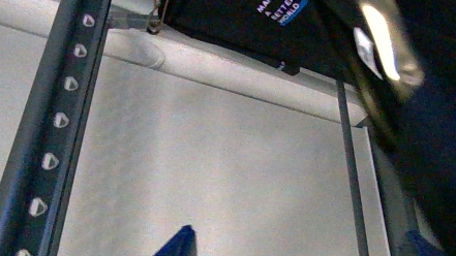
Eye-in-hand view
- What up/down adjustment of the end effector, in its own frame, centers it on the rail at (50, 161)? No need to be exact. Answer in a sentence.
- The gripper's vertical error to the rail at (50, 161), expressed in its own frame, is 16 centimeters down.
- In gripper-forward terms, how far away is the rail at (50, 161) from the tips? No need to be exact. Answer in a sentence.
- Depth-wise, along the approach, the rail at (50, 161) lies in front of the fingers by 32 centimeters.
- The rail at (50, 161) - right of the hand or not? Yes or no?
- No
